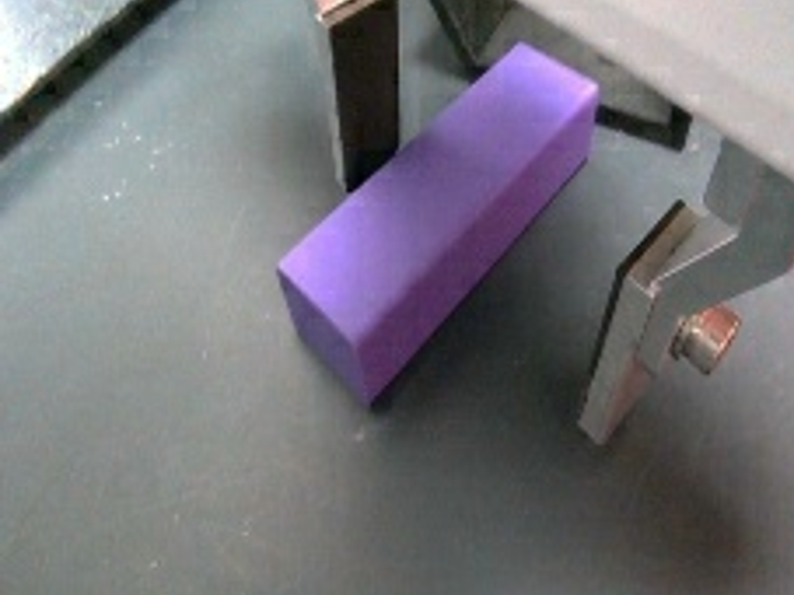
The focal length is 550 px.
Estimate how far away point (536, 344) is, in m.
0.149
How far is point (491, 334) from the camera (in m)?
0.151
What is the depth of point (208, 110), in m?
0.209
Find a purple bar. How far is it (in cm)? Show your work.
Position in the image: (383, 271)
Edge pixels: (312, 343), (580, 75)
Apparent size = sqrt((580 - 312)**2 + (343 - 75)**2) = 379 px
Real size ~ 10.2 cm
Distance from the camera = focal length * real size / apparent size = 550 * 10.2 / 379 = 14.8 cm
